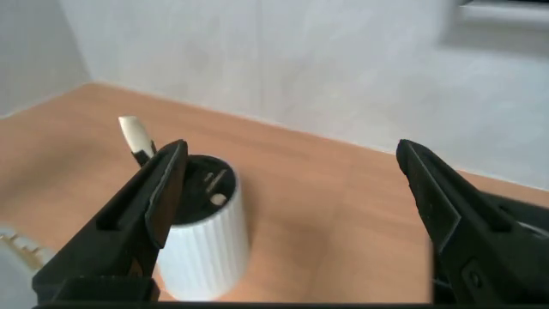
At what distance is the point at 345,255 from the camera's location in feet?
1.849

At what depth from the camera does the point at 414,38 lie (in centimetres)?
61.1

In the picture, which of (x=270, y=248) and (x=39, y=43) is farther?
(x=39, y=43)

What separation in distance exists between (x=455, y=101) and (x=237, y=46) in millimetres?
576

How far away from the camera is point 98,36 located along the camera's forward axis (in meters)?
1.004

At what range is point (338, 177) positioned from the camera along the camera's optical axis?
752 mm

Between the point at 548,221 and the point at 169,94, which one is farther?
the point at 169,94

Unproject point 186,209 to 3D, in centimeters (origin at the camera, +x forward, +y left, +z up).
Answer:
(39.3, 12.2, -7.7)

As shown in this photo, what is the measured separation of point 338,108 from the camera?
0.778 meters

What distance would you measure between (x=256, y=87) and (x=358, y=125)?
323 millimetres

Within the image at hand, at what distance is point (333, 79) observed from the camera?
73.6 cm

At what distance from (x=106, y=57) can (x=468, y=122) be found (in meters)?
1.191

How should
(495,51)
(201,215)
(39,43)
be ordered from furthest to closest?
(39,43)
(495,51)
(201,215)

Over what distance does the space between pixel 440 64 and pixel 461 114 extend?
0.135 metres

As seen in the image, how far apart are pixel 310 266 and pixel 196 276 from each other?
0.230 m

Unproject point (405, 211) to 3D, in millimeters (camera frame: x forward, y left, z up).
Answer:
(660, -312, -136)

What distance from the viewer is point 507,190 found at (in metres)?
0.694

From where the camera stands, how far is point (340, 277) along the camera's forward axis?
52.4 centimetres

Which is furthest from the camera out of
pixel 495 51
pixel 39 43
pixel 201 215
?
pixel 39 43

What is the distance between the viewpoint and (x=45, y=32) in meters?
0.960

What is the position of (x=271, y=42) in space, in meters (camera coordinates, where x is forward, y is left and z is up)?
(0.748, 0.005, 0.297)

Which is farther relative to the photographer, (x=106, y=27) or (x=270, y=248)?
(x=106, y=27)

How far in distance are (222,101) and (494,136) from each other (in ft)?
2.493
